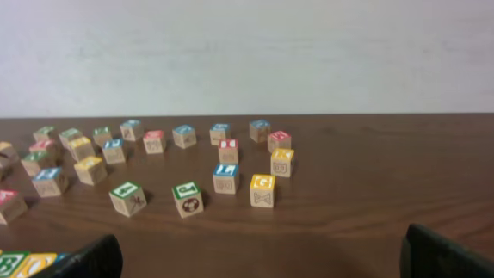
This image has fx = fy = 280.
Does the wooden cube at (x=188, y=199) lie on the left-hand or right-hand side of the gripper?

Left for the wooden cube at (x=188, y=199).

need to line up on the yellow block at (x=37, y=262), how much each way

Move 209 mm left and 133 mm down to align with the yellow block at (x=37, y=262).

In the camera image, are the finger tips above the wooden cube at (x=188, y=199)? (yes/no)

No.

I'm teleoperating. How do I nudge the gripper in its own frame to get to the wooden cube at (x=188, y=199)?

In the end effector's own frame, reaching the wooden cube at (x=188, y=199) takes a move of 84 mm left, 121 mm down and 214 mm forward.

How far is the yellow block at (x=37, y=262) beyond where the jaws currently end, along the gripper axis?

124 mm or so.

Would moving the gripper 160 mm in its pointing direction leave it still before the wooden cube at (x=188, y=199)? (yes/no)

Yes.

